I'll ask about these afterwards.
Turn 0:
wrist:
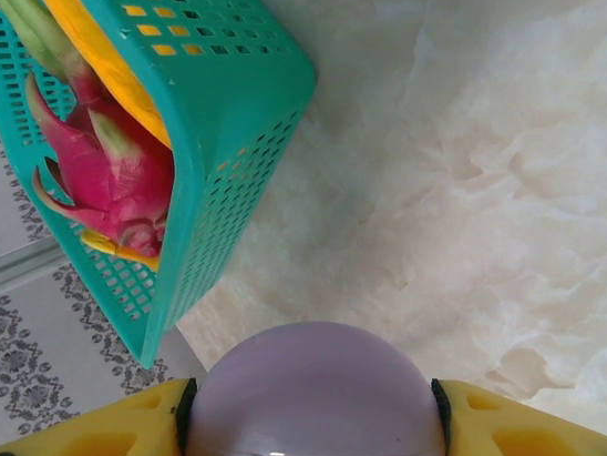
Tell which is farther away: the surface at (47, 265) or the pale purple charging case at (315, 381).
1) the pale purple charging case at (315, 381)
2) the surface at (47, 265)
2)
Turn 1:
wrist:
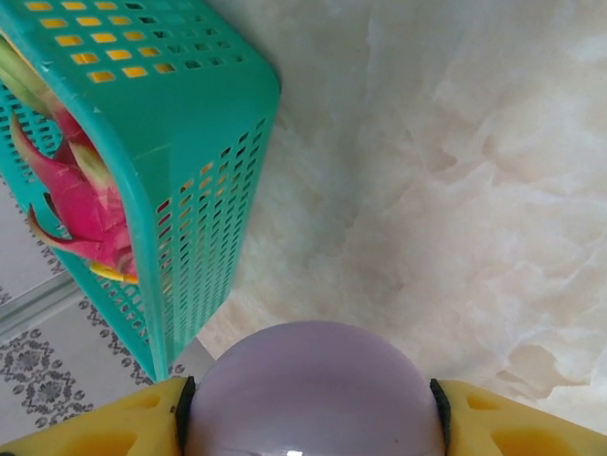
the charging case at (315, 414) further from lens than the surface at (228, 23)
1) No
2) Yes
1)
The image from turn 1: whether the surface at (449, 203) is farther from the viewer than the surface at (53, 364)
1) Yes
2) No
2)
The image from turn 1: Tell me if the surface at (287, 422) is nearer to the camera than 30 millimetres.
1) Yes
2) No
2)
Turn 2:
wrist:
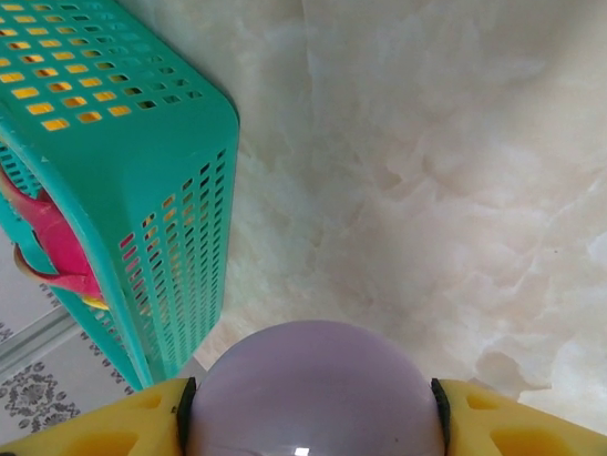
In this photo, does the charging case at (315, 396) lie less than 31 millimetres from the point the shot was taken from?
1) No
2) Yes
1)
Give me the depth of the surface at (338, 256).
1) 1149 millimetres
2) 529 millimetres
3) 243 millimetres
3)
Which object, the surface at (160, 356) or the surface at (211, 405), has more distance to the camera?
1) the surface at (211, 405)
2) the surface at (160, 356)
2)
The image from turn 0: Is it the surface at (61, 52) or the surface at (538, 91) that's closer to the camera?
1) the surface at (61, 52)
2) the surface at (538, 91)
2)
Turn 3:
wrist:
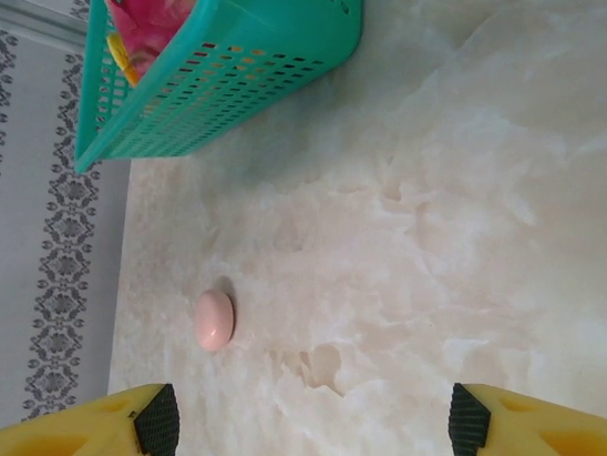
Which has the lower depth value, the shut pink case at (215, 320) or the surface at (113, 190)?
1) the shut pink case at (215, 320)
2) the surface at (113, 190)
1)
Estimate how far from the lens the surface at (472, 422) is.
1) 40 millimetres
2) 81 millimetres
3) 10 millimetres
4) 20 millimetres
2)
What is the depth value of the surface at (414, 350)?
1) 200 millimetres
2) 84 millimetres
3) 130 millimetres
1)
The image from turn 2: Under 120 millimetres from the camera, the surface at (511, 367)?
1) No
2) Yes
1)
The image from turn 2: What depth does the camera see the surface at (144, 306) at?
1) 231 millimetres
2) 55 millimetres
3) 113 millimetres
1)
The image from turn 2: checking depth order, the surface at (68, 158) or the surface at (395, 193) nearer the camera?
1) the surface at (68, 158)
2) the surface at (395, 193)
1)
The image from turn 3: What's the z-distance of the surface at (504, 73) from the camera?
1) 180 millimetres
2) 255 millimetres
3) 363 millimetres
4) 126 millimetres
1)
